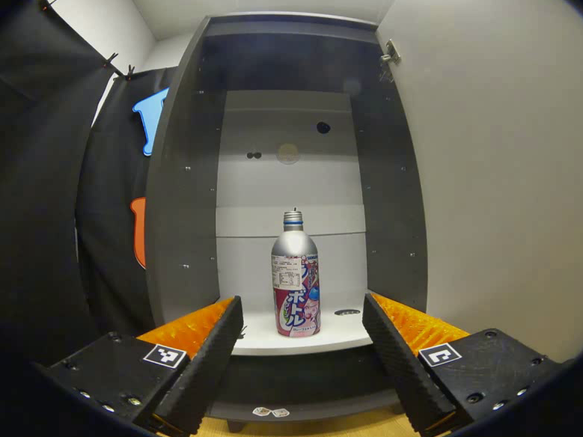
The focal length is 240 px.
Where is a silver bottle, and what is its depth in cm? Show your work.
Pixel: (295, 279)
Edge pixels: (271, 274), (319, 272)
Span in the image = √((319 - 271)² + (274 - 272)²) = 48 px
Real span ≈ 5.9 cm
Distance = focal length · real span / span in the image = 240 · 5.9 / 48 = 29.5 cm
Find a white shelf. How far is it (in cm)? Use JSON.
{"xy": [262, 340], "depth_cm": 24.7}
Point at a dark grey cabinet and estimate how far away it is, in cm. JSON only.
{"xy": [182, 183], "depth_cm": 30.6}
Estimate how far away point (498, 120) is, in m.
0.168
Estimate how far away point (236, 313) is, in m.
0.136
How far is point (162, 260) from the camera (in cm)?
22.7
